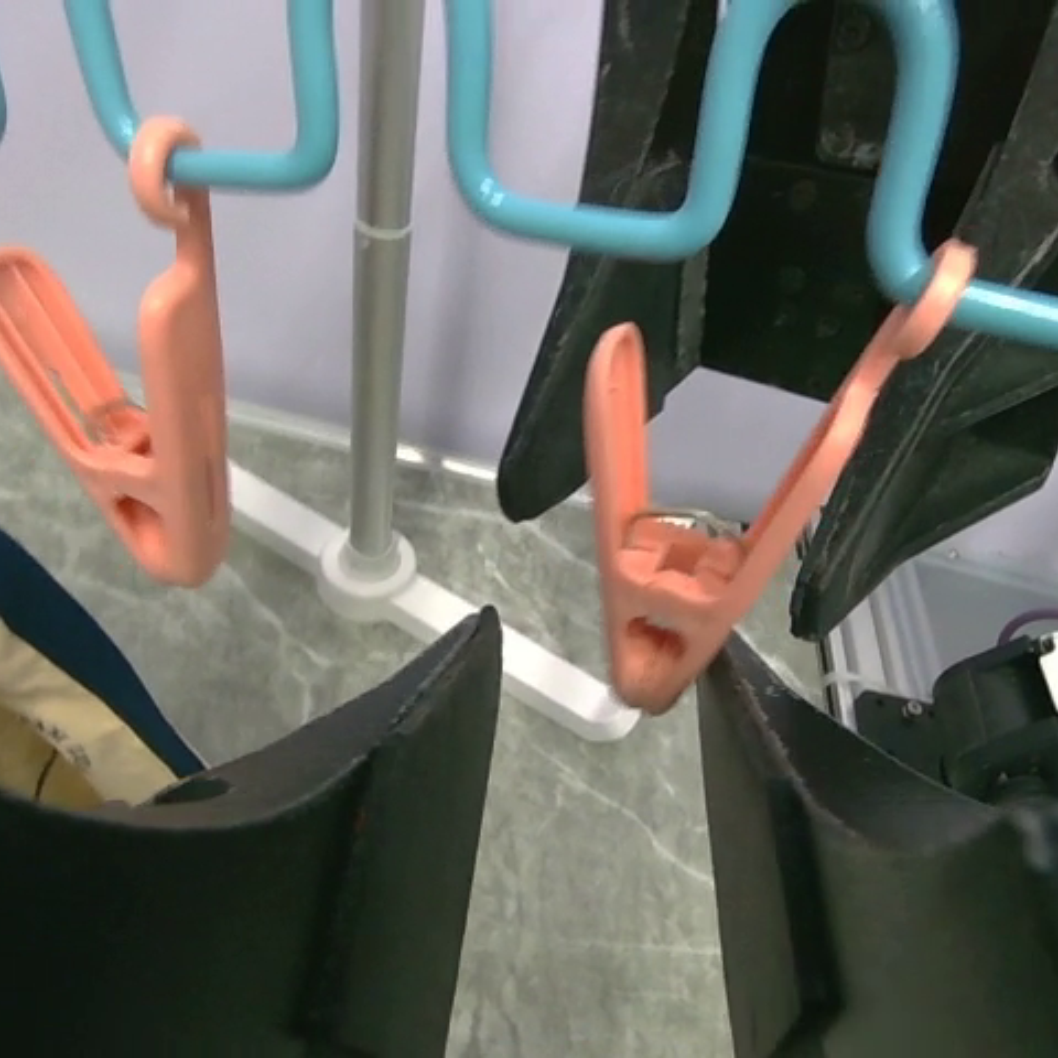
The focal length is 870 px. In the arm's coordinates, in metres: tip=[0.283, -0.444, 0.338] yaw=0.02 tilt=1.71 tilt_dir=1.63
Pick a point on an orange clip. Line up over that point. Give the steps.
Orange clip: at (686, 594)
Spot straight below the gripper: below the picture
Offset right in the picture ≈ 0.005 m
Offset up in the picture ≈ -0.018 m (measured parallel to the ground, though from here the point appears above the landing spot)
Picture right, in the arm's axes = (cos(yaw), sin(yaw)) = (cos(0.02), sin(0.02)) = (1.000, 0.020)
Picture up, in the arm's axes = (-sin(yaw), cos(yaw)) = (-0.020, 1.000)
Move = offset right × picture right + offset up × picture up = 0.005 × (1.000, 0.020) + (-0.018) × (-0.020, 1.000) = (0.005, -0.018) m
Goal = tip + move = (0.283, -0.444) + (0.005, -0.018) = (0.288, -0.462) m
Distance to move = √(0.005² + (-0.018)²) = 0.019 m
Lined up already (within 0.02 m)? 0.019 < 0.02, so yes
